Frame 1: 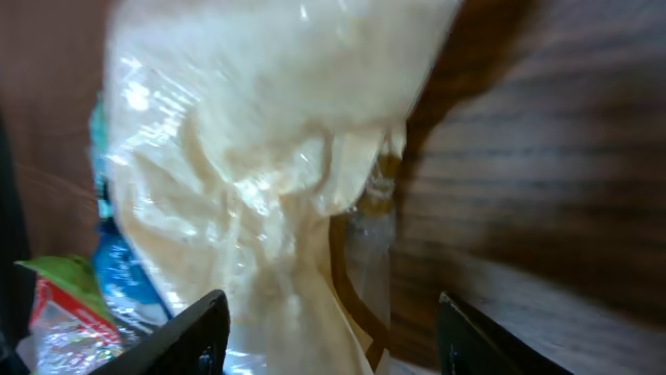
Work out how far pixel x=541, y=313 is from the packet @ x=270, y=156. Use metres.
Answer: 0.097 m
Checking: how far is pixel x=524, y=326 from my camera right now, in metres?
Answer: 0.107 m
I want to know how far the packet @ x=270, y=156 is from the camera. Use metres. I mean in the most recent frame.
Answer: 0.104 m
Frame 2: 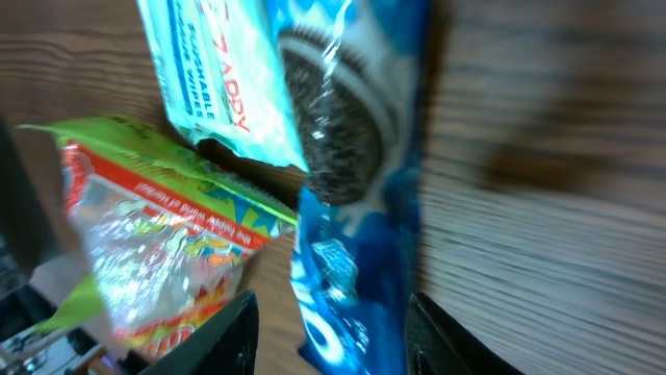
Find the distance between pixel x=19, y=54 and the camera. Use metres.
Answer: 0.264 m
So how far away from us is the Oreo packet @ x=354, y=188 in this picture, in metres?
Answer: 0.096 m
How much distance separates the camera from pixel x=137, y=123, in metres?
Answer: 0.165 m
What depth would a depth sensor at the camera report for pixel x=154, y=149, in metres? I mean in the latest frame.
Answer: 0.153 m
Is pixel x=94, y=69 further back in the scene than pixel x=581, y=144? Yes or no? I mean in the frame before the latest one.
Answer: Yes
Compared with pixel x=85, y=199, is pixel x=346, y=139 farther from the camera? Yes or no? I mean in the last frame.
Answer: No
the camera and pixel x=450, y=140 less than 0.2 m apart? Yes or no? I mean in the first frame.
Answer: Yes
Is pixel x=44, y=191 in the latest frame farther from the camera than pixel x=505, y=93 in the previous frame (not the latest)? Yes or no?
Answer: Yes
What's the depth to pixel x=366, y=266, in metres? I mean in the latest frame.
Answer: 0.112 m
